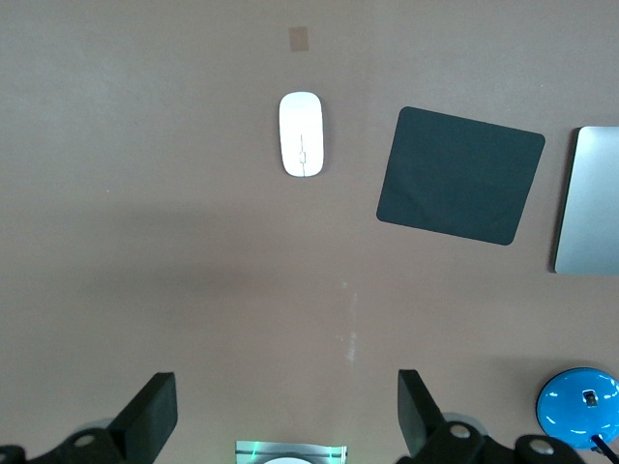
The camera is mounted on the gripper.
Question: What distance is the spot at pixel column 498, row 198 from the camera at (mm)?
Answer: 537

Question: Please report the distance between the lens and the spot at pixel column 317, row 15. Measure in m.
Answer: 0.488

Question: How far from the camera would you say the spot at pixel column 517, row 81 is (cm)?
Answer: 50.0

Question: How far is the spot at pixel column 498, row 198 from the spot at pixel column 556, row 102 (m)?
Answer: 0.146

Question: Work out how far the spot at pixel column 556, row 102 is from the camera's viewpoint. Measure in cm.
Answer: 50.5

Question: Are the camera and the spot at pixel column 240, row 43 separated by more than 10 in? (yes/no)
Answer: Yes.

